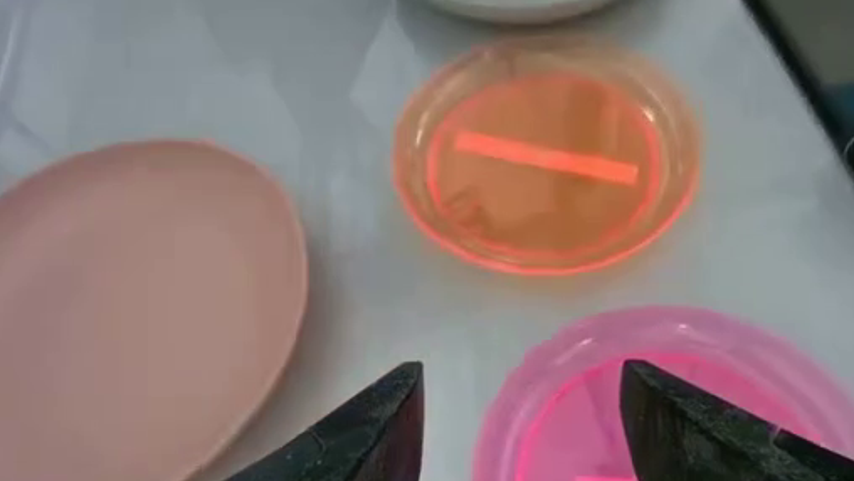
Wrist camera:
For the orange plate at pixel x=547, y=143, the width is 16 cm.
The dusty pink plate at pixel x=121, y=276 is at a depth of 28 cm.
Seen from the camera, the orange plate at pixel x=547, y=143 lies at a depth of 30 cm.
